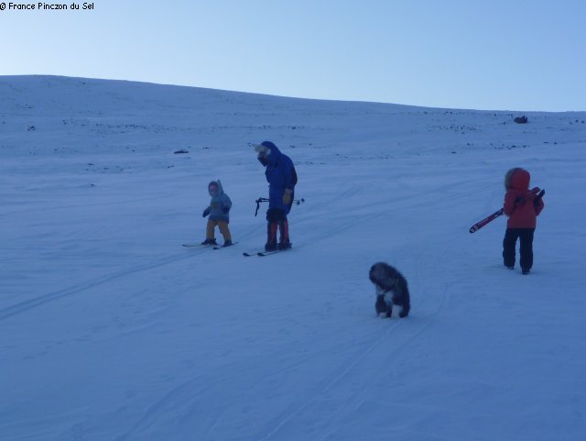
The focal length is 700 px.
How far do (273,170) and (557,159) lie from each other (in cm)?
1504

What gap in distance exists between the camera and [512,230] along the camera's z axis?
880 centimetres

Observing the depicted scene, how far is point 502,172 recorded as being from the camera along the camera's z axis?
811 inches

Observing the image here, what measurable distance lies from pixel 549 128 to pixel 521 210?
30241 mm

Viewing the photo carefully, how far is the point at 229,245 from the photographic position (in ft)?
37.7

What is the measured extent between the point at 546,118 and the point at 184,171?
27.7 meters

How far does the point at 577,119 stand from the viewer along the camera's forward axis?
144 feet

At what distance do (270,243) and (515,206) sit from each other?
3.76 meters

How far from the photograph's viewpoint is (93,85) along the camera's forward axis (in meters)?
55.5

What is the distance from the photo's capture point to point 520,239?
28.9ft

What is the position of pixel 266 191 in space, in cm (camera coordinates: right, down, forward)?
(-67, -75, 1797)

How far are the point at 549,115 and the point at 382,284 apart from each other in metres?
45.4

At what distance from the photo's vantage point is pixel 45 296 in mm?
7793

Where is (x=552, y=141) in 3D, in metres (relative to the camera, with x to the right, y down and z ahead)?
(11.45, -3.47, 31.03)

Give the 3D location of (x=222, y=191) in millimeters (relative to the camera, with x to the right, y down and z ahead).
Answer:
(-1165, -481, 11547)

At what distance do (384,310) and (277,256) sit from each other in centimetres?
398

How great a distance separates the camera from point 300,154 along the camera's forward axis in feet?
90.7

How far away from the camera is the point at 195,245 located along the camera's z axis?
11.3 metres
